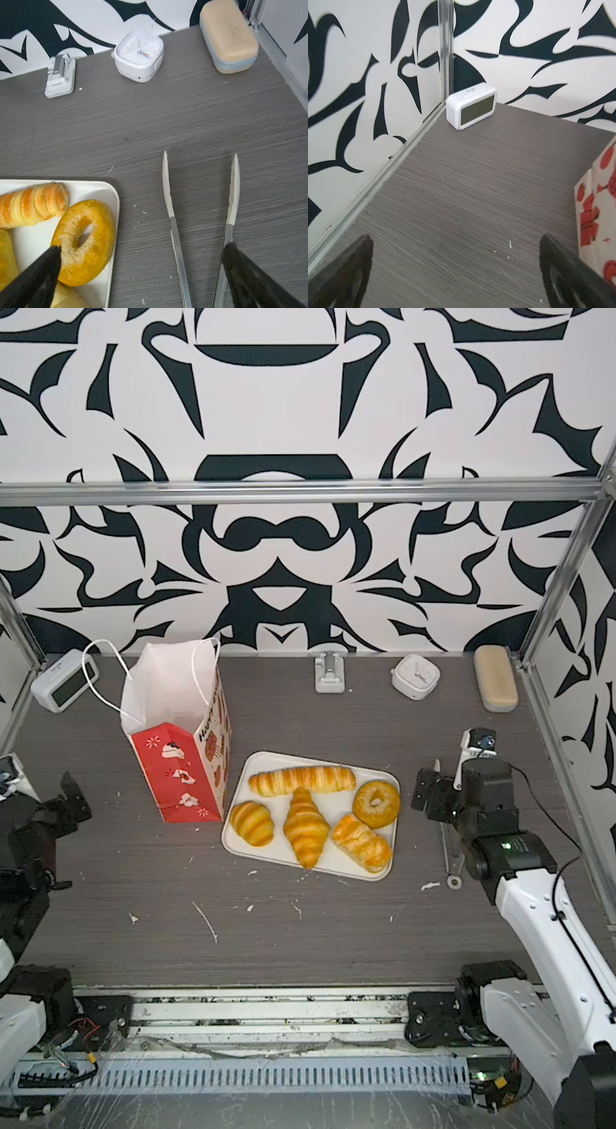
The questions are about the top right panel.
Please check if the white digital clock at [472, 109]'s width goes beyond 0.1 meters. no
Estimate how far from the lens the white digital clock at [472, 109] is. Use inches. about 16.5 inches
